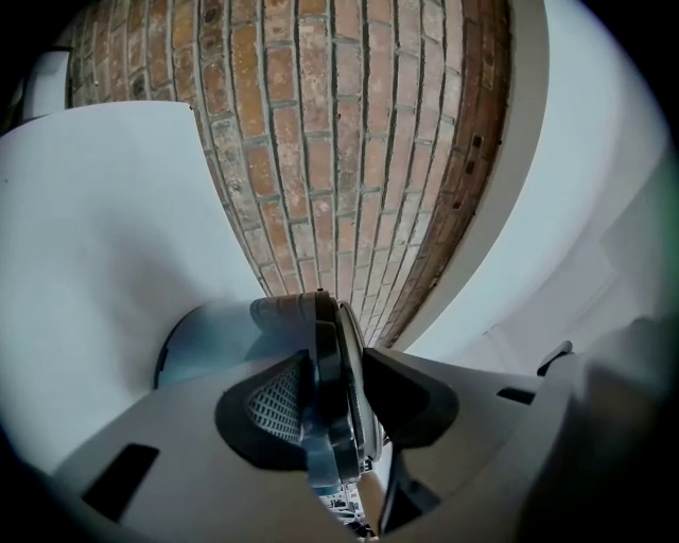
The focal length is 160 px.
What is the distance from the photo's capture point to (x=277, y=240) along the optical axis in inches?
15.32

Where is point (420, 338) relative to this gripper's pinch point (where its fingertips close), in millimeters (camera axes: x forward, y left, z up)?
(674, -458, -321)

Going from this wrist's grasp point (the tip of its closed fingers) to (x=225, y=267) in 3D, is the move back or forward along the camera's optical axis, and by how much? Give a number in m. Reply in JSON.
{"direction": "forward", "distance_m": 0.179}

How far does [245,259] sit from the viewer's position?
1.291ft

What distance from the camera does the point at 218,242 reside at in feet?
0.88

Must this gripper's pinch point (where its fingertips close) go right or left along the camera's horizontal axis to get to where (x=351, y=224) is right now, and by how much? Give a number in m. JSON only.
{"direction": "right", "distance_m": 0.032}

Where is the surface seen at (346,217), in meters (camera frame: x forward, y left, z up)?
(0.382, -0.026, 0.131)

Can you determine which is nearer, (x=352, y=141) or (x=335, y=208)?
(x=352, y=141)

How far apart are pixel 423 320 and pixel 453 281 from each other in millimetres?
296

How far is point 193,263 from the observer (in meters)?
0.19

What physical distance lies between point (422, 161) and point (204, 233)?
474 millimetres

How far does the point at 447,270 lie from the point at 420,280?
0.12 metres

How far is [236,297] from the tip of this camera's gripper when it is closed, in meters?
0.31

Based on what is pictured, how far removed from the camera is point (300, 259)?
1.463 feet

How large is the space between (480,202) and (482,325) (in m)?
0.98

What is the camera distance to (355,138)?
0.851 ft

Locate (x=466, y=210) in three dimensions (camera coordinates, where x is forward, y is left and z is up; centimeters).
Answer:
(41.4, -41.8, 19.4)

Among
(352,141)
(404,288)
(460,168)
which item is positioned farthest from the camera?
(404,288)

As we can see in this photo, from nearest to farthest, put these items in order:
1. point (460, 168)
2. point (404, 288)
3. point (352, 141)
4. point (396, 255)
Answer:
1. point (352, 141)
2. point (460, 168)
3. point (396, 255)
4. point (404, 288)

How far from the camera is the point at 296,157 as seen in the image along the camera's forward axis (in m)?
0.27

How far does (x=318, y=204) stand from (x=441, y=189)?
0.33 m

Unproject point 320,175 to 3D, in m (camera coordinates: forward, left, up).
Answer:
(0.302, 0.030, 0.198)

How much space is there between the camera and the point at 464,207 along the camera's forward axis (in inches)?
15.92

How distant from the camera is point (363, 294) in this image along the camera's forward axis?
2.049 feet

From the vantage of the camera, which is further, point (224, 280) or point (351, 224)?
point (351, 224)

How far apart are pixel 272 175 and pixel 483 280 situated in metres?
0.72
